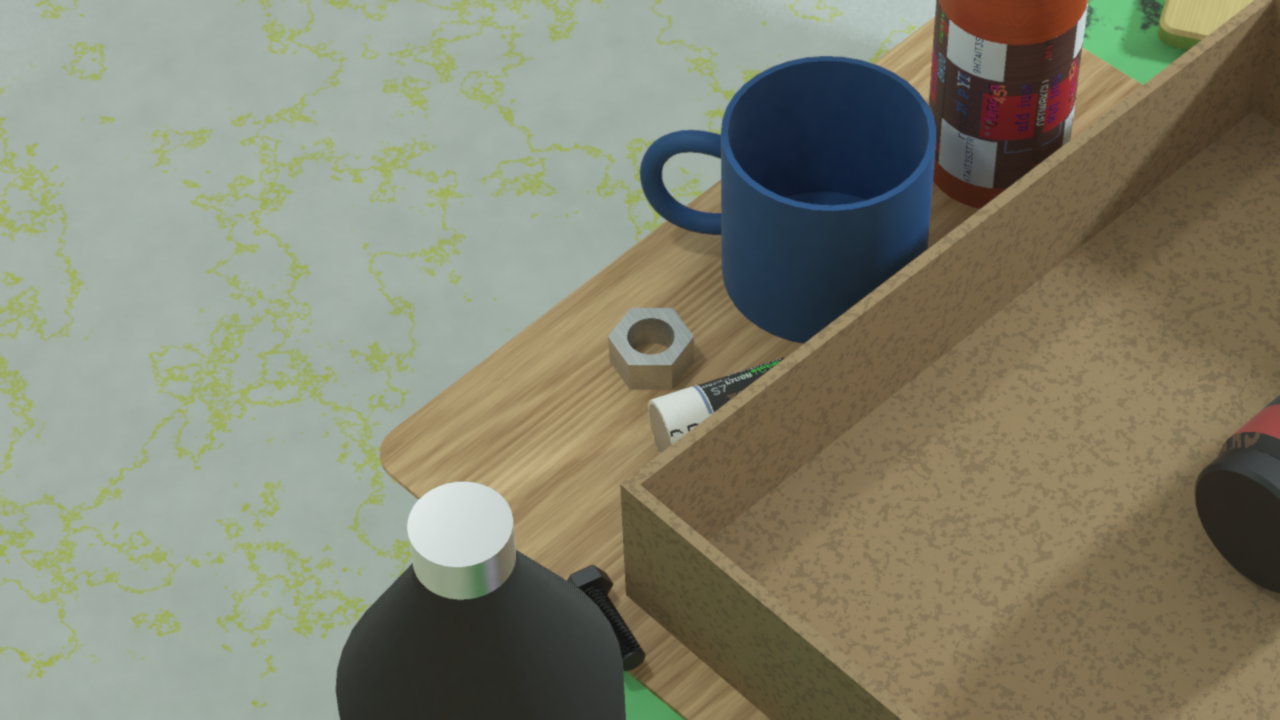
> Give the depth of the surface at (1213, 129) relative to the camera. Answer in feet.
4.3 feet
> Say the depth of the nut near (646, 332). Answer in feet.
4.1 feet
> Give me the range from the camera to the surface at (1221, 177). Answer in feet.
4.3 feet
